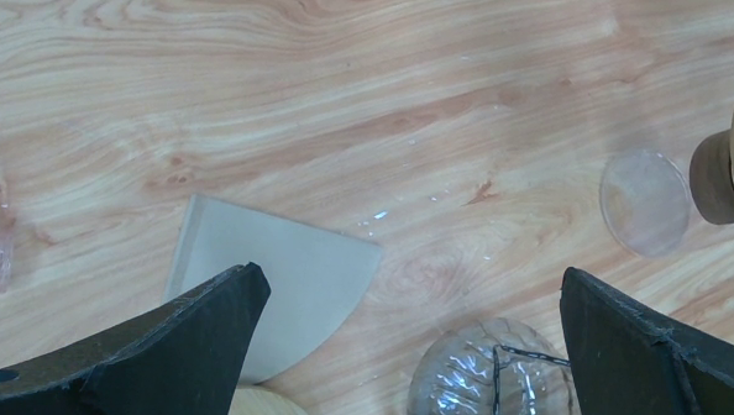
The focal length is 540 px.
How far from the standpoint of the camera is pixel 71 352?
0.295 feet

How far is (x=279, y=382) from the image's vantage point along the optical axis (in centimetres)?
31.5

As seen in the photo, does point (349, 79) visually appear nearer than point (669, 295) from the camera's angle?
Yes

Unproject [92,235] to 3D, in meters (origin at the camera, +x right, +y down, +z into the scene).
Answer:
(-0.150, 0.015, 0.304)

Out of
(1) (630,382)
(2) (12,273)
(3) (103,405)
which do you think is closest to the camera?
(3) (103,405)

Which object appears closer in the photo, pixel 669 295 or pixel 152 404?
pixel 152 404

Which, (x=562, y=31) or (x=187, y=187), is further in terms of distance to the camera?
(x=562, y=31)

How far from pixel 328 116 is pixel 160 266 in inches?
5.25

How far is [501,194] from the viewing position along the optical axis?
36.5cm

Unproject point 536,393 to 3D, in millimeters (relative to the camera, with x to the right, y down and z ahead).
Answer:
(104, 114, 317)

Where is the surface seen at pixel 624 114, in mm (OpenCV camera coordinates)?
(200, -73, 399)

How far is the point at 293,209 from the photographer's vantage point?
33.1 centimetres

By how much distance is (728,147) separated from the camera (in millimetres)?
290

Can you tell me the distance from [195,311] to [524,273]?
290mm

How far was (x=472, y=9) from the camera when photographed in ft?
1.244

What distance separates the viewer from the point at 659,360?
0.087 m

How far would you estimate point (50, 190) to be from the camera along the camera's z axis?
0.302 meters

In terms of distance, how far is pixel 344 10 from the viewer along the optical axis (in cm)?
35.6

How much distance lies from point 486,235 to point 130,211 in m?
0.219

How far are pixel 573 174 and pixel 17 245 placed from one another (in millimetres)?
349

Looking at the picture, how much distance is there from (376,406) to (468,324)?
0.078m

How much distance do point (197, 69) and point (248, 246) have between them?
110 mm

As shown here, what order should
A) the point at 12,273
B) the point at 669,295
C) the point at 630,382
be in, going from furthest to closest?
1. the point at 669,295
2. the point at 12,273
3. the point at 630,382
